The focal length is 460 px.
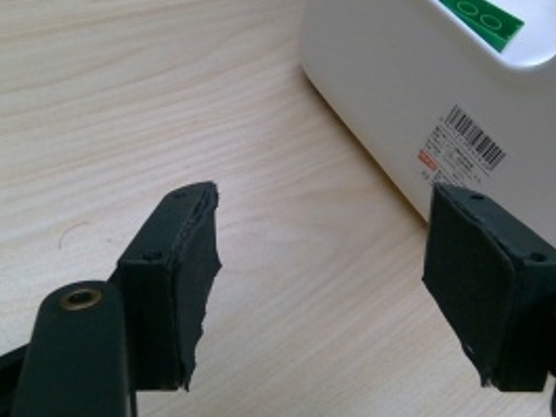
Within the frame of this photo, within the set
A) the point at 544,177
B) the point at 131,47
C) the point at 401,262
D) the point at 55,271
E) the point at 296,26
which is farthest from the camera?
the point at 296,26

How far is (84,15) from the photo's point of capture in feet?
0.79

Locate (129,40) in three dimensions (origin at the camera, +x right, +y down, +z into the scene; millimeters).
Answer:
(-78, -88, 237)

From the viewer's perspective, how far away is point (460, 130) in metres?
0.15

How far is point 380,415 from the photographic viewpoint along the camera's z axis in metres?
0.15

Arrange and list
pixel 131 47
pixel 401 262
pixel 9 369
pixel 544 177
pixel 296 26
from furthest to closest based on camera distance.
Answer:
pixel 296 26, pixel 131 47, pixel 401 262, pixel 544 177, pixel 9 369

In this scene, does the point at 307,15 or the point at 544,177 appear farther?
the point at 307,15

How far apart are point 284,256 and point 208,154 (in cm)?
5.9

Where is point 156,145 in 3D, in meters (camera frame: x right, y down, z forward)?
(-0.054, -0.028, 0.202)

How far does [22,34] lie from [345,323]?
208mm

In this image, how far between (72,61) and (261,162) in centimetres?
10.7

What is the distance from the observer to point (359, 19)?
178mm

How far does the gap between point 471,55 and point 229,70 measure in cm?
13.3

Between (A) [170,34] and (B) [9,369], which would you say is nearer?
(B) [9,369]

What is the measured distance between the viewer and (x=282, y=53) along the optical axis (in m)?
0.25

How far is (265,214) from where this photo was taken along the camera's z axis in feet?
0.63

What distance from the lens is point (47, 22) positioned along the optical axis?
23.4 cm

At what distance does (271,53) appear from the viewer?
9.93 inches

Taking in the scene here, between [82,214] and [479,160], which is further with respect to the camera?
[82,214]

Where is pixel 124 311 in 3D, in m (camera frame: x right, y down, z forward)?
(-0.025, 0.017, 0.075)

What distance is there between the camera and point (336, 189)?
20.6 centimetres

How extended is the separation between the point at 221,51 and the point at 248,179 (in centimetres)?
8.7
